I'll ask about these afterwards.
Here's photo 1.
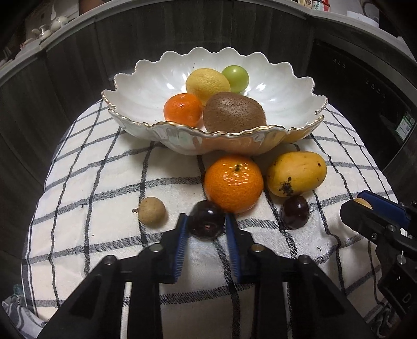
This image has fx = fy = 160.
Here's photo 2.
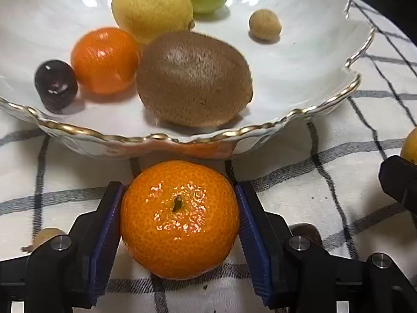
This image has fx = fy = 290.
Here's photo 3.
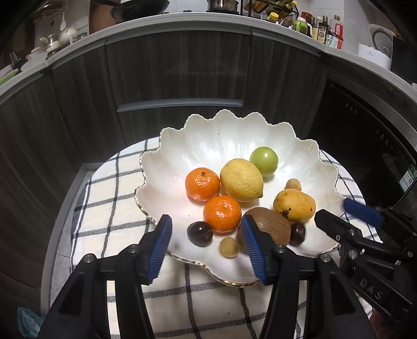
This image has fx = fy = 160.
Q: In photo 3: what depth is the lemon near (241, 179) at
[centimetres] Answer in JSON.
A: {"estimate_cm": 19.5}
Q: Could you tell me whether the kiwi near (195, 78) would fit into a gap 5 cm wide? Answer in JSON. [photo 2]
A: {"estimate": false}
